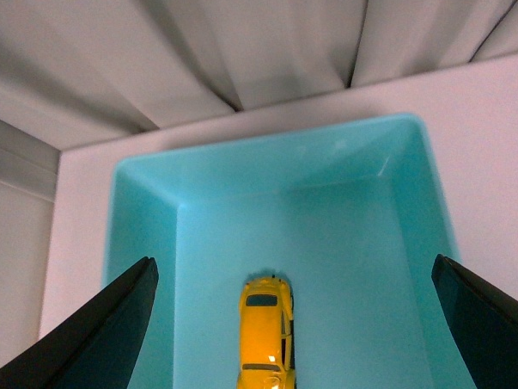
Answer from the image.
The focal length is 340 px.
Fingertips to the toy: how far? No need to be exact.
19 centimetres
